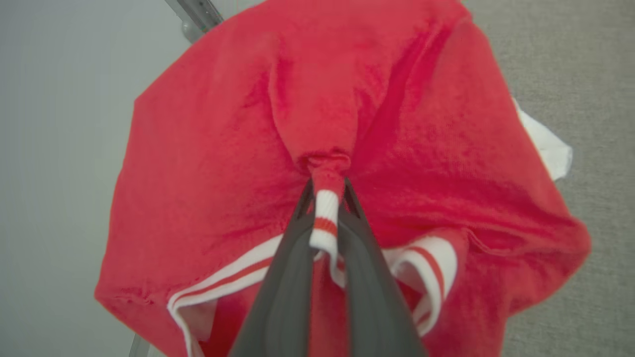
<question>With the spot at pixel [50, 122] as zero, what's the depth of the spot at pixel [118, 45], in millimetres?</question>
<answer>73</answer>
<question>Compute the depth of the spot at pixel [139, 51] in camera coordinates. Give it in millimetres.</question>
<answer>437</answer>
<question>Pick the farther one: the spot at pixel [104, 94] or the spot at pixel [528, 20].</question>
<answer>spot at pixel [104, 94]</answer>
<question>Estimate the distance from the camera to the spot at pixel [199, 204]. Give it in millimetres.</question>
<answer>116</answer>
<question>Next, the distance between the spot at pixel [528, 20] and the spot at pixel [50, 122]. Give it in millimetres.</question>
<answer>565</answer>
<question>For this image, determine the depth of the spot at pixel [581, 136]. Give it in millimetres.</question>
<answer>133</answer>
